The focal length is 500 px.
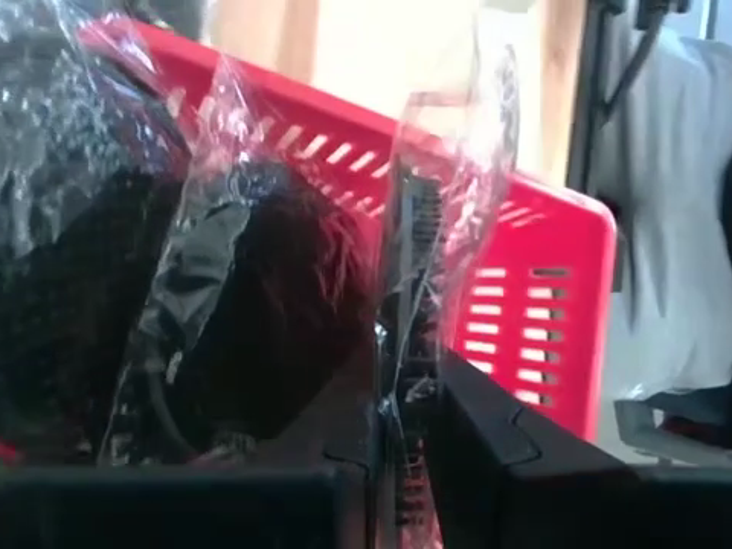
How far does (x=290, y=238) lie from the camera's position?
119 mm

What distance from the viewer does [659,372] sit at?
593mm

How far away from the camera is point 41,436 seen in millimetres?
103

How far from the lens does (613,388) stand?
59.9 cm

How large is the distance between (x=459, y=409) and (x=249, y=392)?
57mm

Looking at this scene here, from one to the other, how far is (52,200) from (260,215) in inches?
1.65

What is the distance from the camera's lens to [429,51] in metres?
0.20

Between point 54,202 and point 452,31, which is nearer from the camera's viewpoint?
point 54,202

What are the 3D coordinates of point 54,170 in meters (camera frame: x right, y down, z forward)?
(-0.063, -0.021, 0.098)

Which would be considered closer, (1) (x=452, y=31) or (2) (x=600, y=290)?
(2) (x=600, y=290)

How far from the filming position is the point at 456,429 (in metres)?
0.08

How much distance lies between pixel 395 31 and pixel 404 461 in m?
0.17

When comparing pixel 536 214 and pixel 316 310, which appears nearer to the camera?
pixel 316 310

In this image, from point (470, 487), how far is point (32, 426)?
91 millimetres

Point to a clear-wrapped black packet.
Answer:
[250,305]

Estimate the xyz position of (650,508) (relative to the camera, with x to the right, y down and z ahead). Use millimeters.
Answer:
(21, 17, 36)

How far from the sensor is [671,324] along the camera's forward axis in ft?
1.90

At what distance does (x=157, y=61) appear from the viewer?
0.10 m
